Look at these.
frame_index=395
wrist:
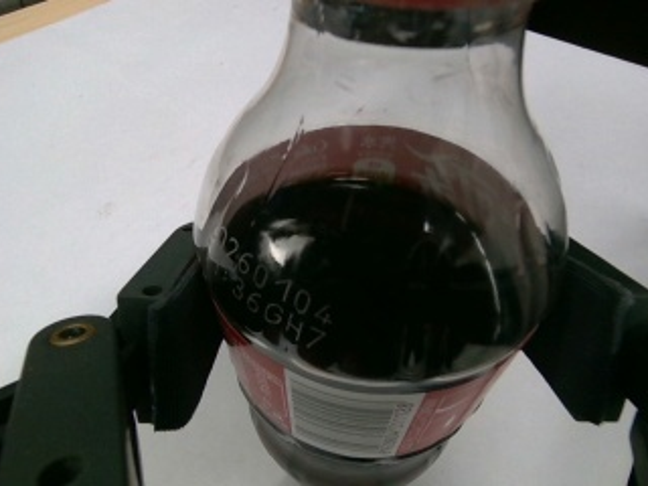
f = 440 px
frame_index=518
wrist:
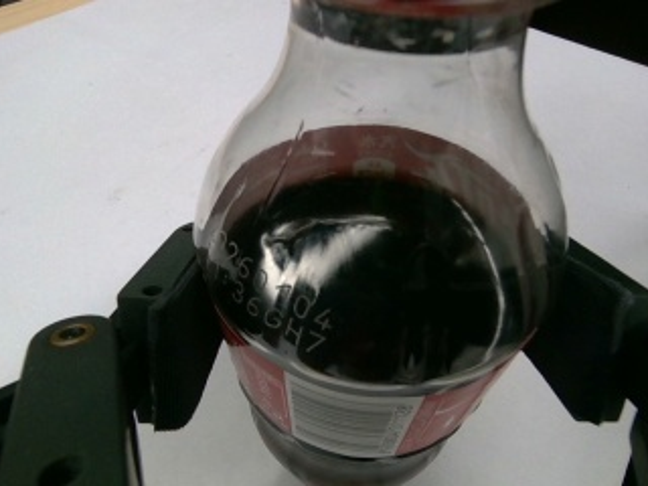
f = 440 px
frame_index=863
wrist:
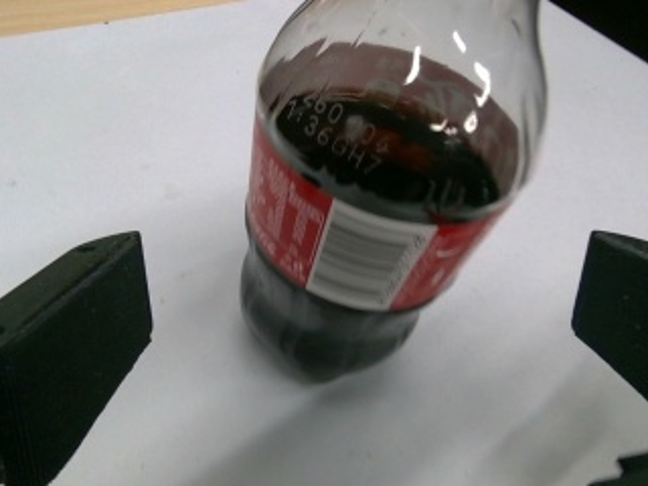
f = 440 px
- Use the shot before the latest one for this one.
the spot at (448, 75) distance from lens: 5.9 centimetres
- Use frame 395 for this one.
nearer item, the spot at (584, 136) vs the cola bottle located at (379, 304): the cola bottle located at (379, 304)
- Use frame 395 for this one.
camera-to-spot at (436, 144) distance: 6.5 centimetres
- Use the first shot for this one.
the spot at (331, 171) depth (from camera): 6.7 centimetres
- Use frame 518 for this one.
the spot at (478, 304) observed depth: 6.9 centimetres
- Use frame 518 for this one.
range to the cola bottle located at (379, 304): 6.8 centimetres
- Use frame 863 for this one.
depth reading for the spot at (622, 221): 24.1 centimetres
